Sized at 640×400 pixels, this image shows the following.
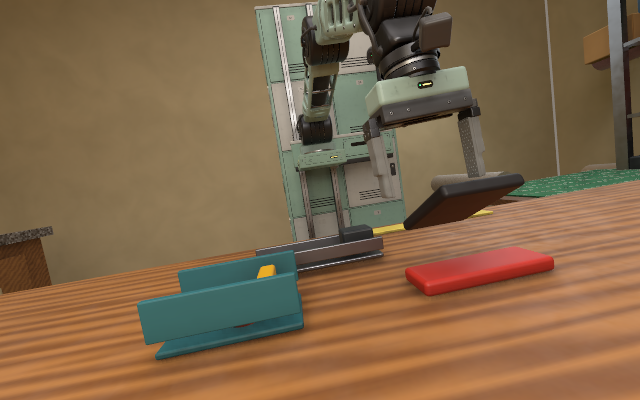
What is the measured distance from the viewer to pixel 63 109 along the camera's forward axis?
7.508 feet

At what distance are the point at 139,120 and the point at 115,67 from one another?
515 millimetres

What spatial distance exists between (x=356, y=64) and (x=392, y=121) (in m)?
0.991

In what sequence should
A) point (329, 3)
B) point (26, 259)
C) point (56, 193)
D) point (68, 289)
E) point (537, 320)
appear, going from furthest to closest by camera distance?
1. point (56, 193)
2. point (26, 259)
3. point (68, 289)
4. point (329, 3)
5. point (537, 320)

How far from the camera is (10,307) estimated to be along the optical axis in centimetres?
51.3

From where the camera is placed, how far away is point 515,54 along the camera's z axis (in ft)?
9.111

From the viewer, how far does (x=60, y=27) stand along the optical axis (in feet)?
7.363

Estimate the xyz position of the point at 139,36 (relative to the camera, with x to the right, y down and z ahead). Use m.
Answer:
(-1.690, -1.531, 2.324)

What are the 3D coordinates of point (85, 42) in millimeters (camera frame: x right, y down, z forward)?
(-2150, -1444, 2275)

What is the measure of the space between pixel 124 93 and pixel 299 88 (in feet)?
7.250

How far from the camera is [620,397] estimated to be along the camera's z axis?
15.5 cm

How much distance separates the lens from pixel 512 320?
0.241 meters

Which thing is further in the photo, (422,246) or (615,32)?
(615,32)

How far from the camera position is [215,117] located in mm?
2448

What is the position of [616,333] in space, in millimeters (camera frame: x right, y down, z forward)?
(246, 111, 206)

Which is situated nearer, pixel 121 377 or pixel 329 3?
pixel 121 377

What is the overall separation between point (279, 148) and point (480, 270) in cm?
93.6

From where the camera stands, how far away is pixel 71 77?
2280mm

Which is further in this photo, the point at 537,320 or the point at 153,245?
the point at 153,245

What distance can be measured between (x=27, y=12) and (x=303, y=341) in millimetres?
3711

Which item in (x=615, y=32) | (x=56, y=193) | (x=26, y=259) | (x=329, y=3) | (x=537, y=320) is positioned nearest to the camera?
(x=537, y=320)

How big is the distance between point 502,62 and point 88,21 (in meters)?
4.179

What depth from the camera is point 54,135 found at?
229.3 centimetres
